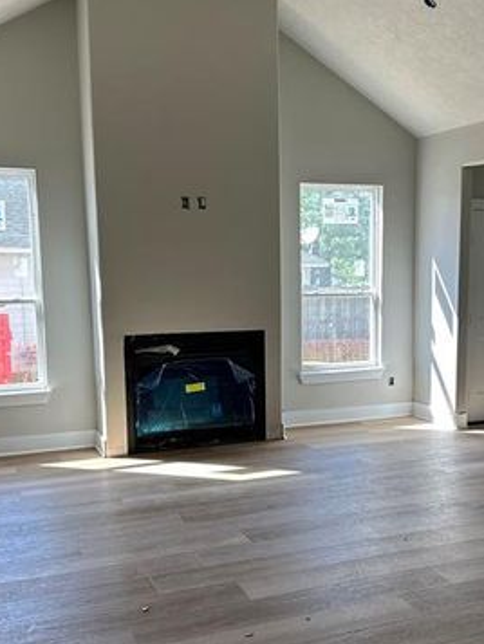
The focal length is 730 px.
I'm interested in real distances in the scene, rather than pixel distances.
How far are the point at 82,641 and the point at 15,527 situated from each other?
1453 mm

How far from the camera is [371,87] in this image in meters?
6.47

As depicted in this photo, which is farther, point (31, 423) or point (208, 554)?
point (31, 423)

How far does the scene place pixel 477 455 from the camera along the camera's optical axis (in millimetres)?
5431

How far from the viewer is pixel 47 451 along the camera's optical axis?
590cm

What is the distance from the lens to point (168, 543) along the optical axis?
3.83 m

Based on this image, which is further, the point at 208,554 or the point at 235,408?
the point at 235,408

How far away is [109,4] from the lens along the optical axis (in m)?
5.48

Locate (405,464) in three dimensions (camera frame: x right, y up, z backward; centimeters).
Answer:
(120, -105, -524)

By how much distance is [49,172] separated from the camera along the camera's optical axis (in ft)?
19.2

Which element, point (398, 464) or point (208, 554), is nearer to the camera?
point (208, 554)

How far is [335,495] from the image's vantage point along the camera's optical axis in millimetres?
4555

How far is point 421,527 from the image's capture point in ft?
12.9

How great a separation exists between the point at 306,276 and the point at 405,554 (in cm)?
347

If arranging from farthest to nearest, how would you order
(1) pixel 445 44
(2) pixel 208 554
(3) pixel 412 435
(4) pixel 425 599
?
(3) pixel 412 435 → (1) pixel 445 44 → (2) pixel 208 554 → (4) pixel 425 599

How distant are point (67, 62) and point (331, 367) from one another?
338 cm

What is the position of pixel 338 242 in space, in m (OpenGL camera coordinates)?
(0.90, 0.73, -6.76)

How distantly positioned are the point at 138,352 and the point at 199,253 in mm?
918

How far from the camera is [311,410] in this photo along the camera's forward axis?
6.72 meters

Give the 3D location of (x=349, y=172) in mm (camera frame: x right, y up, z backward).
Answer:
(984, 1360, -6676)

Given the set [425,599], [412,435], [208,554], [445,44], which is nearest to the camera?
[425,599]

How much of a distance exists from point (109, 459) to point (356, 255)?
9.64ft

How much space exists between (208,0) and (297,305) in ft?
8.39
